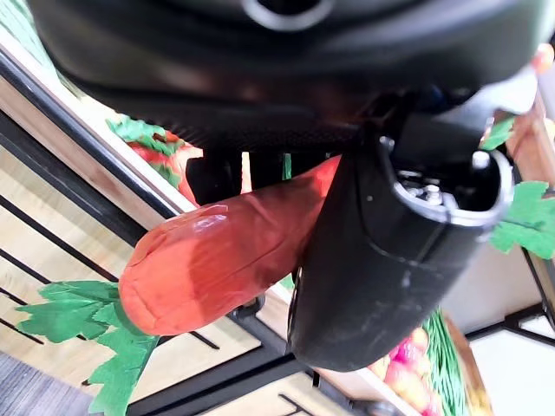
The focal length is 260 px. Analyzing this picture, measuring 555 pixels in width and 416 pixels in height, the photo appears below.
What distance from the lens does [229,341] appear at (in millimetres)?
459

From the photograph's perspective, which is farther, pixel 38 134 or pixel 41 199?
pixel 41 199

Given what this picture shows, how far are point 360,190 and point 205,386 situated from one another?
61.7cm

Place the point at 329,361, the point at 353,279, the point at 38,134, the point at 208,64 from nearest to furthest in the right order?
1. the point at 208,64
2. the point at 353,279
3. the point at 329,361
4. the point at 38,134

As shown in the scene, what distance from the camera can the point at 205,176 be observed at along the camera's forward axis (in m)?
0.10

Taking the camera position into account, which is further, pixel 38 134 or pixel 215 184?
pixel 38 134

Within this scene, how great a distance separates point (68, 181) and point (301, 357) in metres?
0.32

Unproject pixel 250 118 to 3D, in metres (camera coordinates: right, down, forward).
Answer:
(-0.009, -0.022, 0.057)

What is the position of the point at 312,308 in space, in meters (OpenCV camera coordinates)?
(0.007, 0.029, 0.084)

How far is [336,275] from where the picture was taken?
72 mm

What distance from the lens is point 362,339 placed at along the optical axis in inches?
3.14

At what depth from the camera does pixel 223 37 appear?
42 mm

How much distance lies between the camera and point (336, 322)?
79mm

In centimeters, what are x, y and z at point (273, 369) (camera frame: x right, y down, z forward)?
(-3.1, 27.6, 48.2)

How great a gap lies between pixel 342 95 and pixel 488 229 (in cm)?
3.9

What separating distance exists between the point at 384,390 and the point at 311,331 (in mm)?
500

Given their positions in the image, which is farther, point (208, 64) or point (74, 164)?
point (74, 164)

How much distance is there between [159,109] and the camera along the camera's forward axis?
56mm

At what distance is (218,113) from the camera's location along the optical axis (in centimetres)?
5.6

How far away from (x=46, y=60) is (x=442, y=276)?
381mm

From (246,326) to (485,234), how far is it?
1.269 ft

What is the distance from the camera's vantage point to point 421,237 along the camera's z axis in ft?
0.18

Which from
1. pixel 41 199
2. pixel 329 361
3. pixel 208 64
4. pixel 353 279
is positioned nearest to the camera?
pixel 208 64
